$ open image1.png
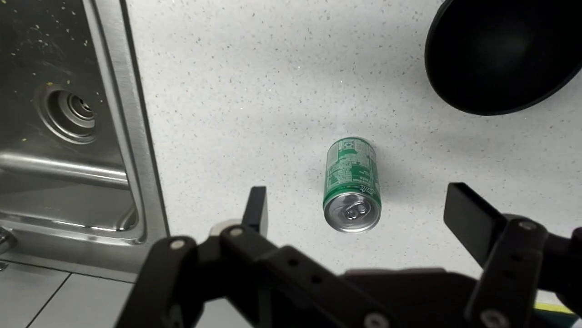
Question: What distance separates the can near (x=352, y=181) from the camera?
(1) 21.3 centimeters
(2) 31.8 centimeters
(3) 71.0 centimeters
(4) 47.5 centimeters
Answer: 2

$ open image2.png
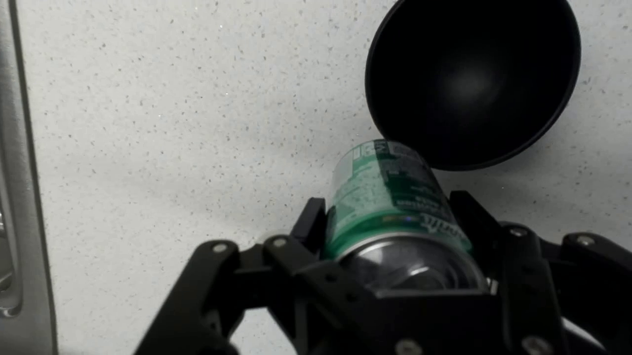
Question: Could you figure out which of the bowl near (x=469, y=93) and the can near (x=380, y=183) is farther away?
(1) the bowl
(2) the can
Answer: 1

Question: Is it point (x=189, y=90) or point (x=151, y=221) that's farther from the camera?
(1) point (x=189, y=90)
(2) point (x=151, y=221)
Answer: 2

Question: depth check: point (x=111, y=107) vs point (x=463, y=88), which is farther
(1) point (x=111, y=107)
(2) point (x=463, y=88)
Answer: 1

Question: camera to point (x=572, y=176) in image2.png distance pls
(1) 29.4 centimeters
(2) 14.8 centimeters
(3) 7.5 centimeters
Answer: 1

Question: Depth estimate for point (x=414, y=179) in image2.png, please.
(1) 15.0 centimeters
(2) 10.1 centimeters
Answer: 1

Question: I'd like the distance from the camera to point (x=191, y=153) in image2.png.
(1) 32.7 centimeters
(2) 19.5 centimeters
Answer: 1

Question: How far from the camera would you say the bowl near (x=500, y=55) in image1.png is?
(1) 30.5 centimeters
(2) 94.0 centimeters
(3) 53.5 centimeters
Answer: 1

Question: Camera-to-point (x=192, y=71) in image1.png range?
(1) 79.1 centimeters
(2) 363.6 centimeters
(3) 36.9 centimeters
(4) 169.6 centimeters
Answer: 3

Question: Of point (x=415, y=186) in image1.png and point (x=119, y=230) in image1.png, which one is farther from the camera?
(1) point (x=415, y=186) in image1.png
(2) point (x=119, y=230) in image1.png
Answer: 2

